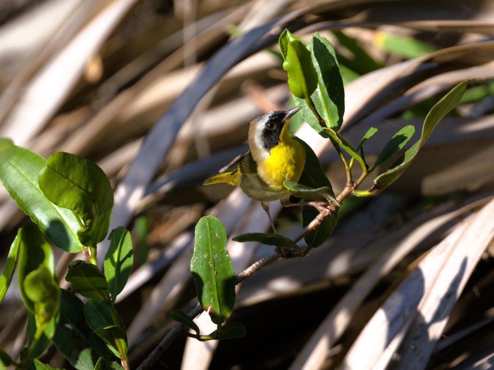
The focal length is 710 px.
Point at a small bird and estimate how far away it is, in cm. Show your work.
Location: (266, 161)
Endpoints: (250, 196), (294, 108)
Apparent span = sqrt((294 - 250)^2 + (196 - 108)^2) = 98 px
Real span: about 7.0 cm
Distance from the camera = focal length * real span / apparent span = 710 * 7.0 / 98 = 50.7 cm
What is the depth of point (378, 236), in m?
0.63
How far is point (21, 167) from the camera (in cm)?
36.8
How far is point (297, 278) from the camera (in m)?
0.61
